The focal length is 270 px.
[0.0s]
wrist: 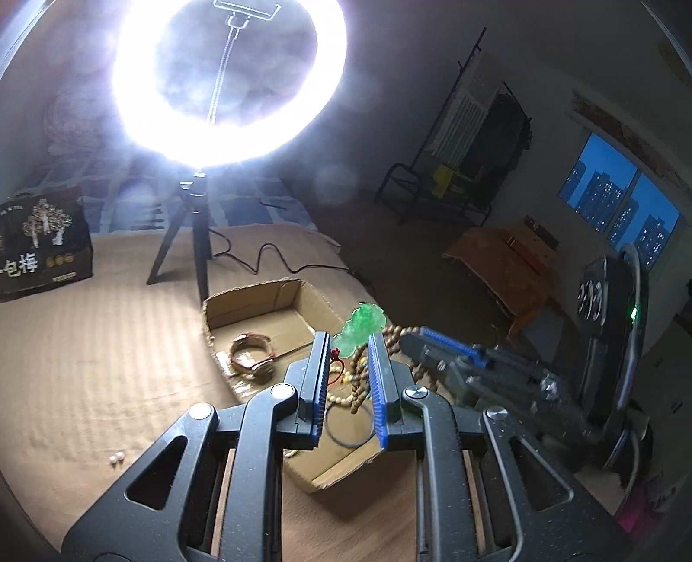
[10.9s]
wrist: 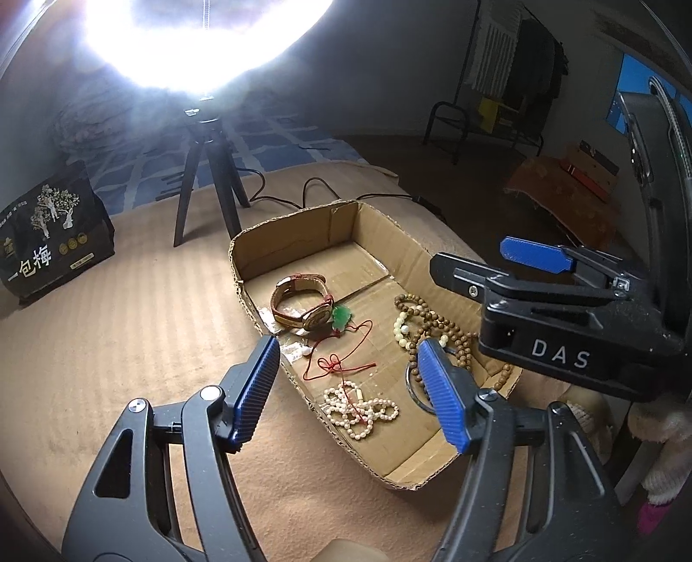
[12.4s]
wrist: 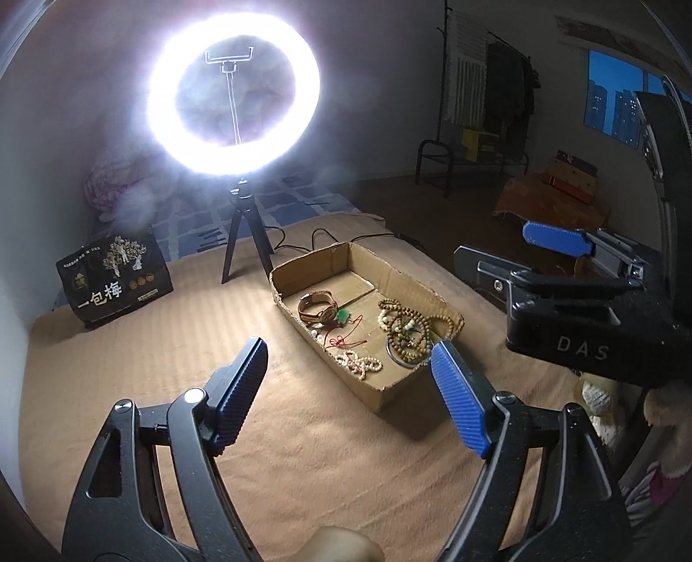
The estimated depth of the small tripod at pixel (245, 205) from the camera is 416 millimetres.
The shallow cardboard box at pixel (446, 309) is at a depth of 357 millimetres.
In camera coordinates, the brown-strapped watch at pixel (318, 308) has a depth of 422 millimetres.
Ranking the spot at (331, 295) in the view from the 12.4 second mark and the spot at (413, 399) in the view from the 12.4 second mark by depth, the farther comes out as the spot at (331, 295) in the view from the 12.4 second mark.
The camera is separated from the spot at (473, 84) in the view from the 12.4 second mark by 1490 millimetres.
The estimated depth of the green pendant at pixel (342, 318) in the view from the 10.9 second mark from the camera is 262 millimetres.
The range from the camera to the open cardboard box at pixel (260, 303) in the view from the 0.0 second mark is 378 millimetres.
